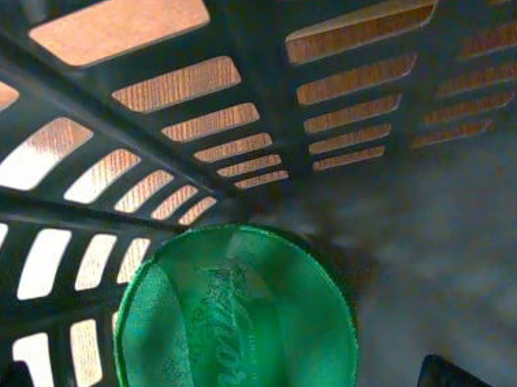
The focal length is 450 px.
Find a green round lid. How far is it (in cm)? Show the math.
Pixel: (237, 339)
Edges: (115, 348), (357, 348)
Size in the image = 357 - 115 = 242 px
True size ≈ 6.6 cm
Depth = focal length · true size / size in the image = 450 · 6.6 / 242 = 12.3 cm
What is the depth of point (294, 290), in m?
0.113
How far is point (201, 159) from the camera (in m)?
0.134
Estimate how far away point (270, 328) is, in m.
0.115
